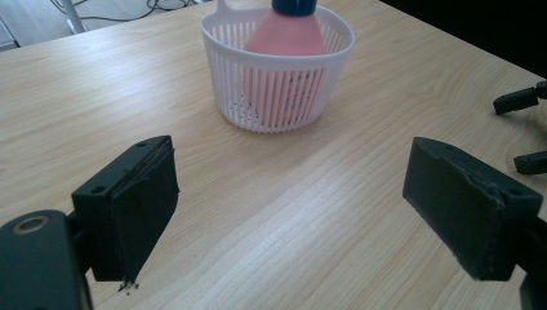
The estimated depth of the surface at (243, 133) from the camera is 297 mm.
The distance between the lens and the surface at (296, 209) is 246 mm.
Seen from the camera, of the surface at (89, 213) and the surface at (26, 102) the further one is the surface at (26, 102).
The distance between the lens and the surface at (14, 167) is 248 mm.
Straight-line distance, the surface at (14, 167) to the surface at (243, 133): 207 mm.
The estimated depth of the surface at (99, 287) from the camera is 193 mm.
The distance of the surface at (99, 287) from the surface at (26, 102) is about 233 mm.
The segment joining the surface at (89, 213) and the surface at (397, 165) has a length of 281 mm.
